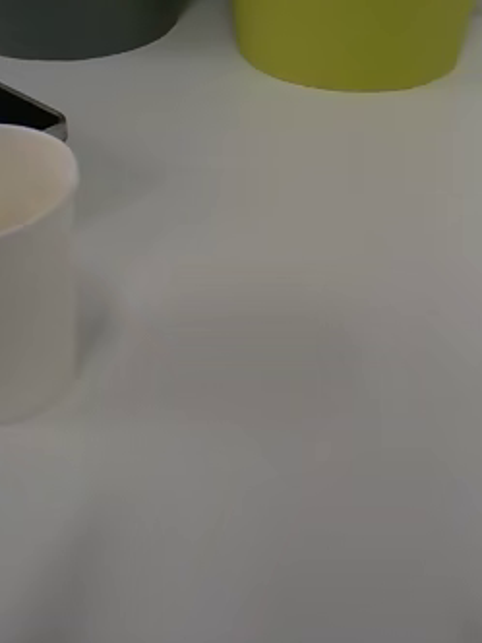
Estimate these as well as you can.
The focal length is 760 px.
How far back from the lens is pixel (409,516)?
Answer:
about 24 cm
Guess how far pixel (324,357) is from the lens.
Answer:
about 29 cm
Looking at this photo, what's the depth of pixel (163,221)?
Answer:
about 36 cm
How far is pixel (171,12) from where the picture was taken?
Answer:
about 54 cm
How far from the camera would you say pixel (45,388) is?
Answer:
about 27 cm
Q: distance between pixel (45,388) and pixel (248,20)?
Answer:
about 31 cm
